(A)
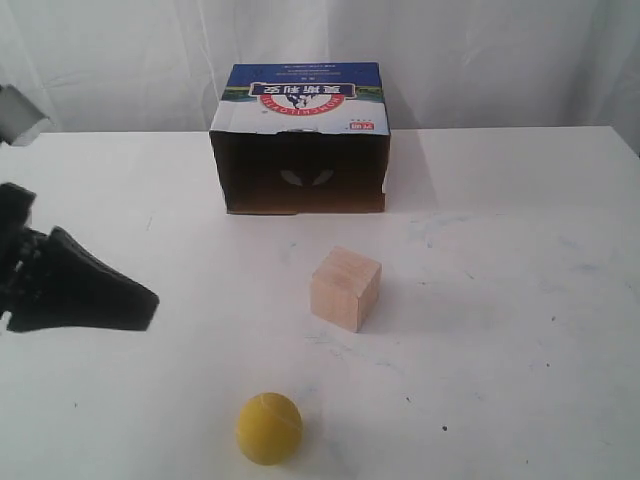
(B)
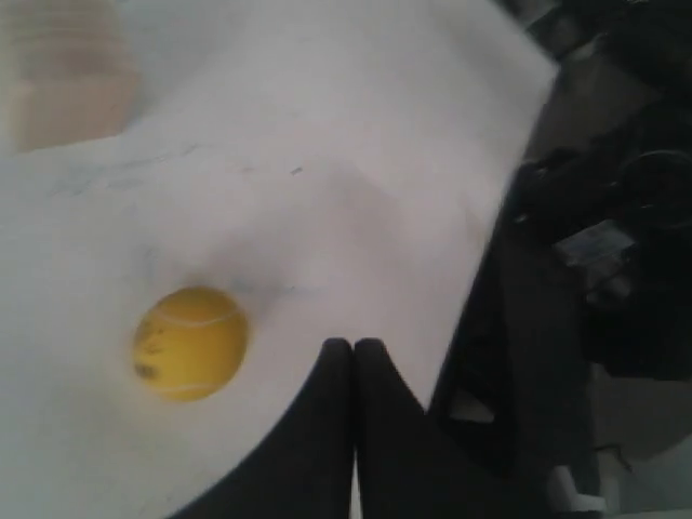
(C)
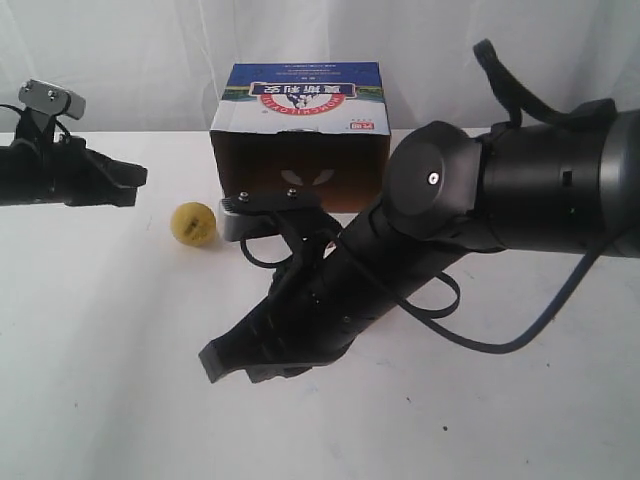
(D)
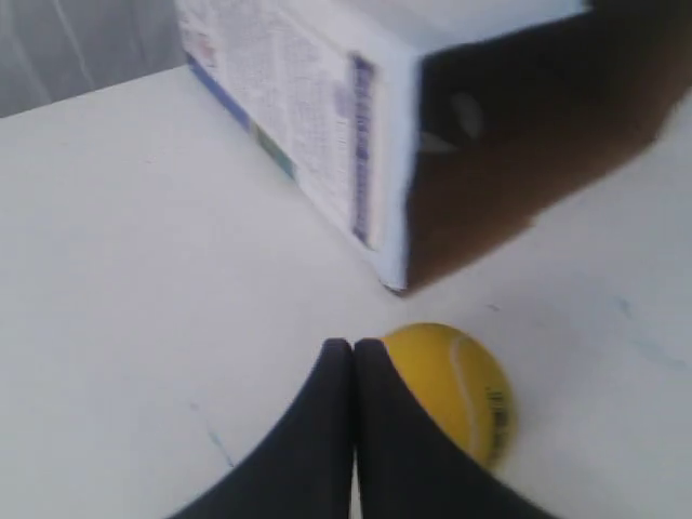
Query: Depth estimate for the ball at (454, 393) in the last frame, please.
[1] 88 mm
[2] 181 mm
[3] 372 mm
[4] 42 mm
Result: [2] 181 mm
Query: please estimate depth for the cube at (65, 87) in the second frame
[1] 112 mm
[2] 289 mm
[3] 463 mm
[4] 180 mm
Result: [2] 289 mm
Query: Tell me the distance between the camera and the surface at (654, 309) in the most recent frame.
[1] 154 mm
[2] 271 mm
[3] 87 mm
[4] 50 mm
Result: [2] 271 mm
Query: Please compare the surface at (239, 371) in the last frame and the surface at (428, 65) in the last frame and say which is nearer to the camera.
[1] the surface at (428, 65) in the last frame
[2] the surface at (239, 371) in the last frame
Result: [1] the surface at (428, 65) in the last frame
